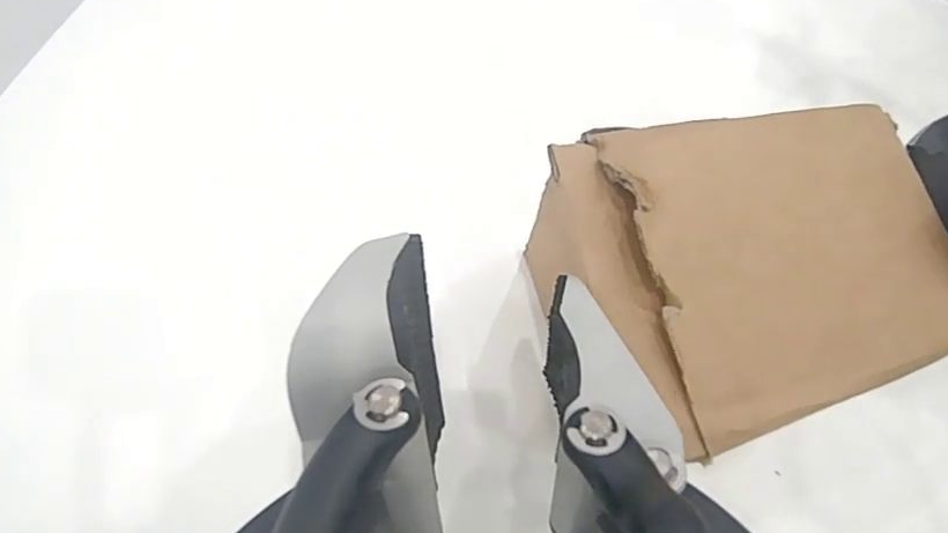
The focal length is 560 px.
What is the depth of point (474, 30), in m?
0.242
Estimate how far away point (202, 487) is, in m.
0.167
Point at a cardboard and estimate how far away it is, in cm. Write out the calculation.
Pixel: (777, 265)
Edges: (687, 123), (810, 411)
Size in pixels = √((810 - 687)² + (411 - 123)²) = 313 px
True size ≈ 7.4 cm
Distance from the camera = focal length × true size / size in pixels = 560 × 7.4 / 313 = 13.2 cm
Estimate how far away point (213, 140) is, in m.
0.204
